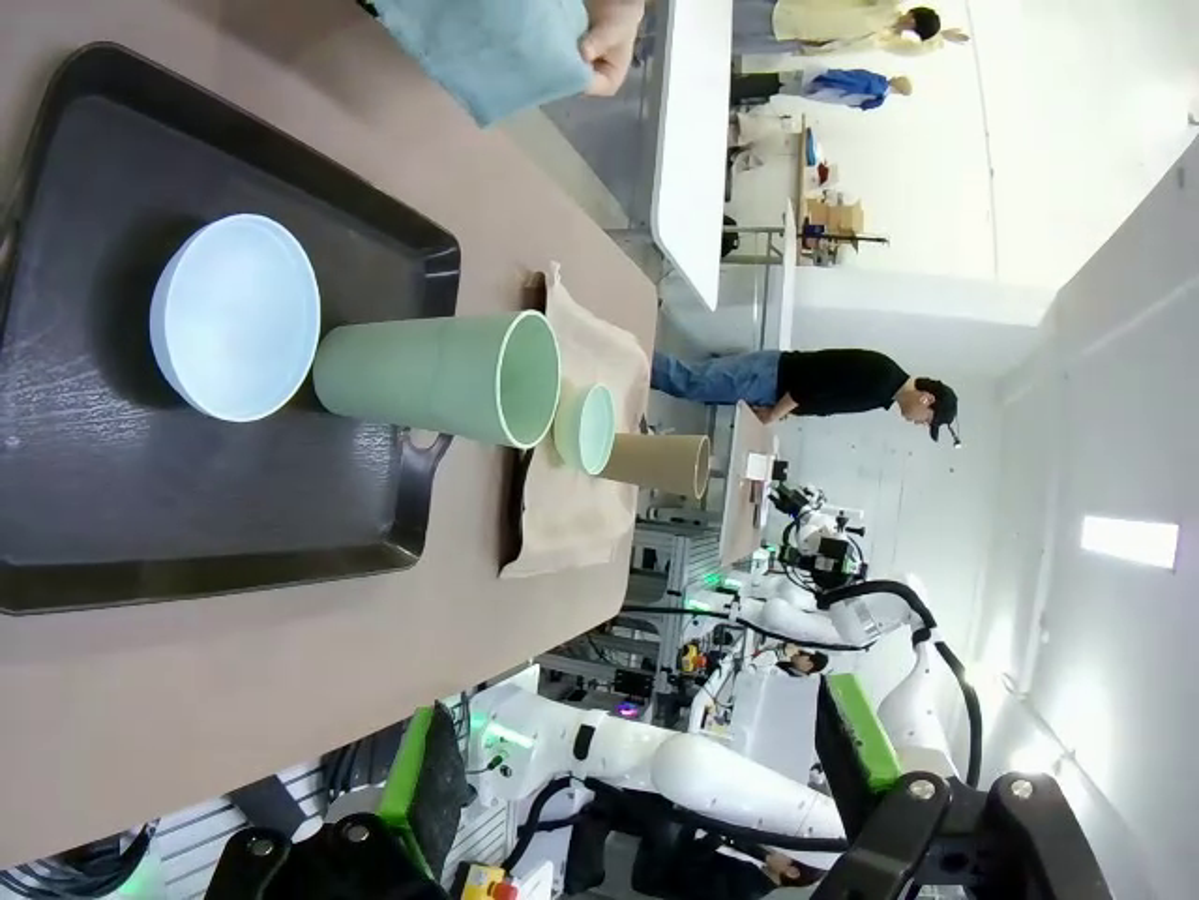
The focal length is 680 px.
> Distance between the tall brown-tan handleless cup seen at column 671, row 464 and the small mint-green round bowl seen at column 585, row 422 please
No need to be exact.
14 cm
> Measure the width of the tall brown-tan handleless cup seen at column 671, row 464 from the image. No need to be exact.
7 cm
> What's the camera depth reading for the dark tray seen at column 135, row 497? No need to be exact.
34 cm
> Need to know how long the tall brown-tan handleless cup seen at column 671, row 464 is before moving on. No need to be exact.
13 cm
